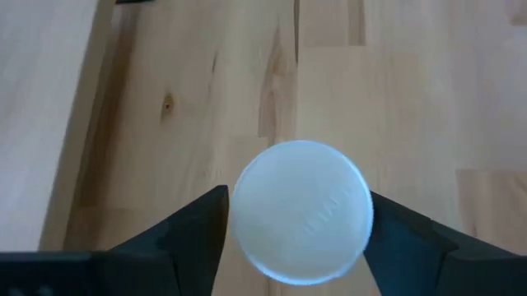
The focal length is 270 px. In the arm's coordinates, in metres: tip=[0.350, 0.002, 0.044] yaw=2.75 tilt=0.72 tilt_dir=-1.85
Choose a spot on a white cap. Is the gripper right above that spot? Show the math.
White cap: pixel (302, 205)
Going straight down, the gripper lands at: (290, 196)
Error right in the image ≈ 0.005 m
Error up in the image ≈ -0.006 m
Image right, in the arm's axes = (cos(yaw), sin(yaw)) = (cos(2.75), sin(2.75)) = (-0.924, 0.382)
Image up, in the arm's axes = (-sin(yaw), cos(yaw)) = (-0.382, -0.924)
Move = error right × image right + error up × image up = 0.005 × (-0.924, 0.382) + (-0.006) × (-0.382, -0.924) = (-0.002, 0.007) m
Target = tip + move = (0.350, 0.002) + (-0.002, 0.007) = (0.348, 0.009) m
Length of the move = √((-0.002)² + 0.007²) = 0.007 m
Lined up (within 0.02 m)? 0.007 < 0.02, so yes
